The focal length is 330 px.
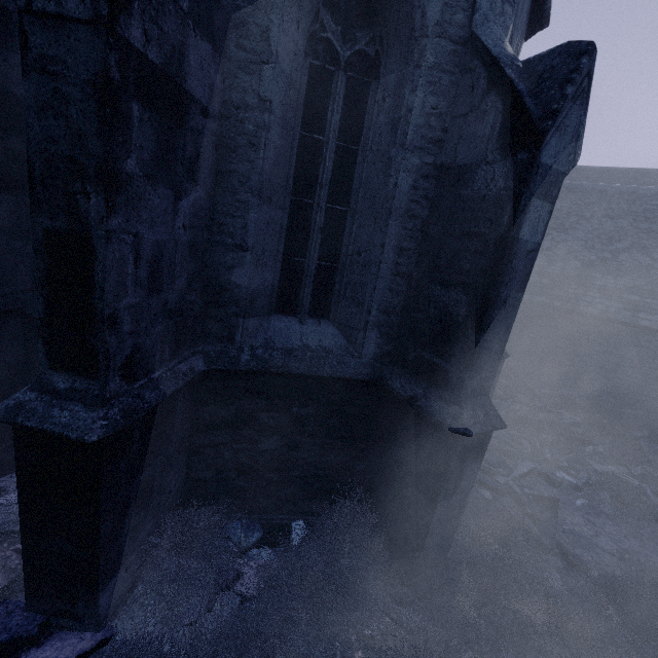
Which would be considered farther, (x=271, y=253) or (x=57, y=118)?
(x=271, y=253)

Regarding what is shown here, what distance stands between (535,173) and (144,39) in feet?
9.53

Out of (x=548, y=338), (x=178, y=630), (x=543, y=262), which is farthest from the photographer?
(x=543, y=262)

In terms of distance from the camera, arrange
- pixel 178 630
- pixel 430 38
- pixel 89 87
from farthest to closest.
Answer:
pixel 430 38 → pixel 178 630 → pixel 89 87

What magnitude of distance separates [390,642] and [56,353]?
3.81 meters

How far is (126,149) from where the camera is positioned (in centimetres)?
200

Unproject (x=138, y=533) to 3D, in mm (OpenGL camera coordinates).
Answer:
(-1699, -1819, -2932)

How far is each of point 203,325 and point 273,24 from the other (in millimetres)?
2793

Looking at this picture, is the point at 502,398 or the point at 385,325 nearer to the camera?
the point at 385,325

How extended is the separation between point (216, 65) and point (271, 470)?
3.99 m

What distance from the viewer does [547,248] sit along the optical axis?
15.3 metres

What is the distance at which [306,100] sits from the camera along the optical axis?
3410 millimetres

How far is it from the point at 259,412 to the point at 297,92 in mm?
3323

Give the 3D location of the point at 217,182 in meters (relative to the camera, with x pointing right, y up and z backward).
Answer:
(-1.05, 1.38, -3.10)

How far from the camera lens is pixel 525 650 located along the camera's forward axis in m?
3.50

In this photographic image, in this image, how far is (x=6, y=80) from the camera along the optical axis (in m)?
3.52

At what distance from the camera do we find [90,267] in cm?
205

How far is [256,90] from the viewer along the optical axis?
9.65ft

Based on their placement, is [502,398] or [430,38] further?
[502,398]

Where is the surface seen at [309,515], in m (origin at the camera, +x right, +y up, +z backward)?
(-0.24, -2.32, -4.10)

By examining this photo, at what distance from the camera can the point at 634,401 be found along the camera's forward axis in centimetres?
1032

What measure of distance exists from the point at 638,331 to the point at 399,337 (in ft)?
45.3

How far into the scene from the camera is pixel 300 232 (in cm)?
379
